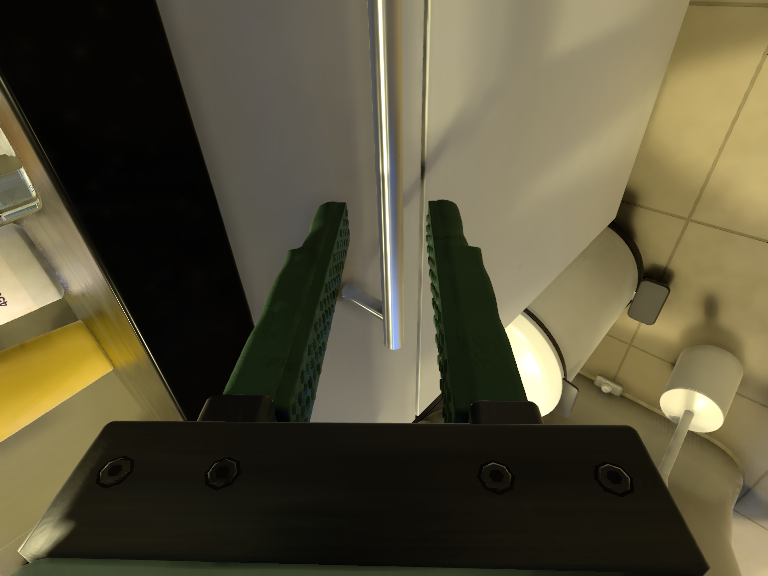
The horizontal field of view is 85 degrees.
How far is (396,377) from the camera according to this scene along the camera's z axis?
1.164 feet

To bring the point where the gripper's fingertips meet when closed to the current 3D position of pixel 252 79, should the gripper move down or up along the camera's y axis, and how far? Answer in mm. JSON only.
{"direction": "up", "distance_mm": 53}

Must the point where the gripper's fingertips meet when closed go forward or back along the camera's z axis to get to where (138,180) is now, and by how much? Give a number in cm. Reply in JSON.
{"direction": "back", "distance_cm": 4.8}

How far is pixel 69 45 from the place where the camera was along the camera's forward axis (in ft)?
0.316

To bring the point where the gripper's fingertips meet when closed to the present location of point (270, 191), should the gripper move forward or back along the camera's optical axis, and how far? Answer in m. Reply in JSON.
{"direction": "forward", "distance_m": 0.022}

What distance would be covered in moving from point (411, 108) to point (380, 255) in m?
0.089

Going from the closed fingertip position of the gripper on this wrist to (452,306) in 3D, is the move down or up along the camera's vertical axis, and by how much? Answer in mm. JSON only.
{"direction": "down", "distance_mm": 31}

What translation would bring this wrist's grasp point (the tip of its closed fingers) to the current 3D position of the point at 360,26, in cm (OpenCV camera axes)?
(-1.2, -9.0, 2.1)

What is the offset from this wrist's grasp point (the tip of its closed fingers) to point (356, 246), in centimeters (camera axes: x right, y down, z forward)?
(-1.8, 0.2, 8.1)

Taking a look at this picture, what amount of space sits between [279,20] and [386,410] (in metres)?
0.296

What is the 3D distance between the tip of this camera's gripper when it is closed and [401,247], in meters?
0.039

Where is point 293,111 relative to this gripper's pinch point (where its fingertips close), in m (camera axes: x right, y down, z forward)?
(-0.040, -0.049, 0.014)

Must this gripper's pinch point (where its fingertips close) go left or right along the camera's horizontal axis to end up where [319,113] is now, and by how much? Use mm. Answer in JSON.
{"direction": "left", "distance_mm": 31}

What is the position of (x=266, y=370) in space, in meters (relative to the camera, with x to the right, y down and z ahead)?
(-0.024, 0.017, 0.087)

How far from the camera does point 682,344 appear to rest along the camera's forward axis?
831 millimetres

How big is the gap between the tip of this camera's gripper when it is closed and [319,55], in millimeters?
78

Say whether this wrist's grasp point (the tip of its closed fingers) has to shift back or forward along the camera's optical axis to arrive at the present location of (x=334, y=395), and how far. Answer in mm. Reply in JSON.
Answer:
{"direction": "forward", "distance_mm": 129}

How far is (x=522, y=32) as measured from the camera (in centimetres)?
28.4

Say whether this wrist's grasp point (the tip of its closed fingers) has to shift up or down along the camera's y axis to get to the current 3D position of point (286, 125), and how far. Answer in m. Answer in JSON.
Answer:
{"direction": "up", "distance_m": 0.043}

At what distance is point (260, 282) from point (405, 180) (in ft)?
0.357
